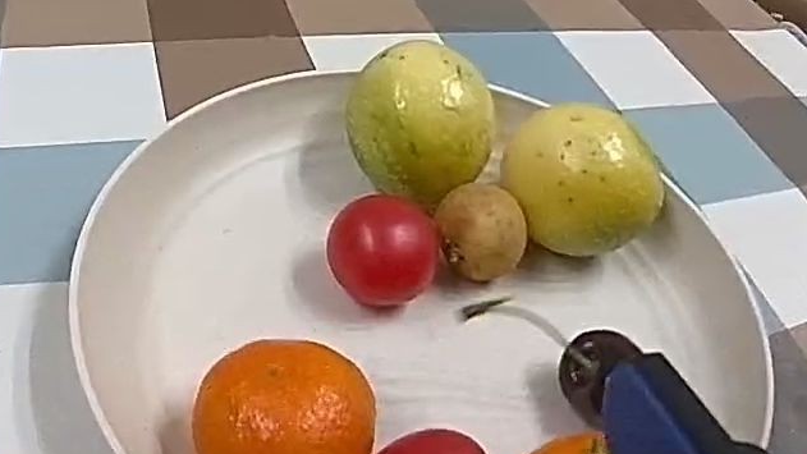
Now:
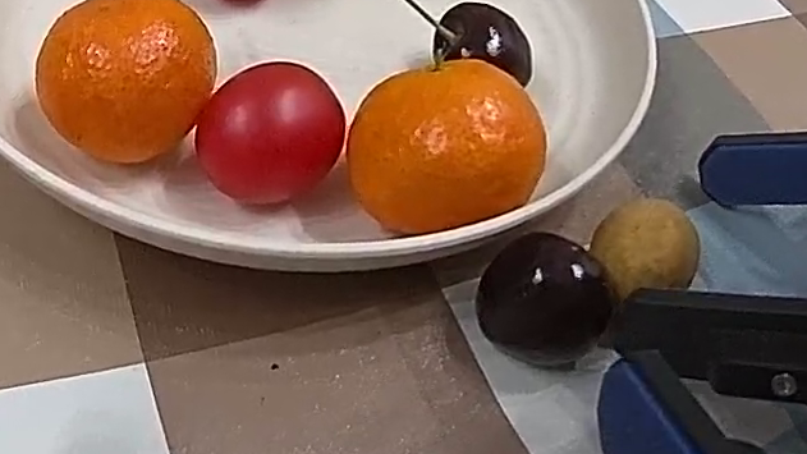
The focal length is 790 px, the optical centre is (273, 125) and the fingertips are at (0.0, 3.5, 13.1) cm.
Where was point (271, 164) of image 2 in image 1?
out of view
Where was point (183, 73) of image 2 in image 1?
[348, 445]
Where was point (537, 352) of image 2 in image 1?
out of view
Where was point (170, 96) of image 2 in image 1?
out of view
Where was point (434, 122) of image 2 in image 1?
out of view
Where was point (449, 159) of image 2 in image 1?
out of view
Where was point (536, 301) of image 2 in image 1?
out of view
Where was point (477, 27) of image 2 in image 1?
[612, 359]
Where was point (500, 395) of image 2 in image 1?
out of view
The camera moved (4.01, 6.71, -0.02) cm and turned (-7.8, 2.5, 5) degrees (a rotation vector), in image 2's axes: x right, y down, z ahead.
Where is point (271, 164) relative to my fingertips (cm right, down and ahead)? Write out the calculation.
Match in image 1: out of view, so can't triangulate
Depth by eye ≈ 19.5 cm
Right of the camera = (x − centre x) × depth ÷ focal length = (271 − 273) × 19.5 ÷ 790 = 0.0 cm
Down from the camera = (y − centre y) × depth ÷ focal length = (164 − 125) × 19.5 ÷ 790 = 1.0 cm
From the fingertips = (right, down, depth) − fingertips = (0.0, 1.0, 19.5) − (0.0, 3.5, 13.1) = (0.0, -2.5, 6.4) cm
Between the fingers? no
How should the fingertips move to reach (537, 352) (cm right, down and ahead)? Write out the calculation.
Match in image 1: out of view, so can't triangulate
Depth by eye ≈ 17.5 cm
Right of the camera ≈ 6.3 cm
Down from the camera ≈ 5.4 cm
From the fingertips = (right, down, depth) − fingertips = (6.3, 5.4, 17.5) − (0.0, 3.5, 13.1) = (6.3, 1.9, 4.4) cm
Between the fingers? no
